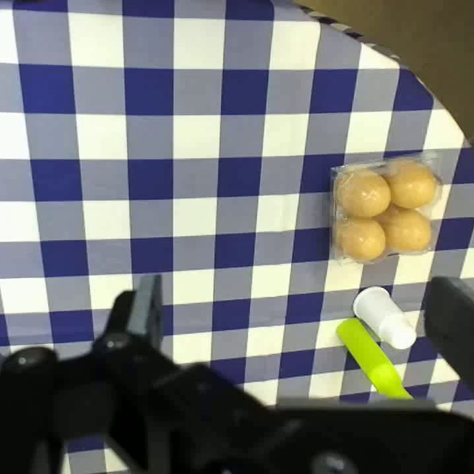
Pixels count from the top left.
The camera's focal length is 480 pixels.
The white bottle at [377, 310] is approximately 39 millimetres in width.
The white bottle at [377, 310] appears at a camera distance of 545 millimetres.
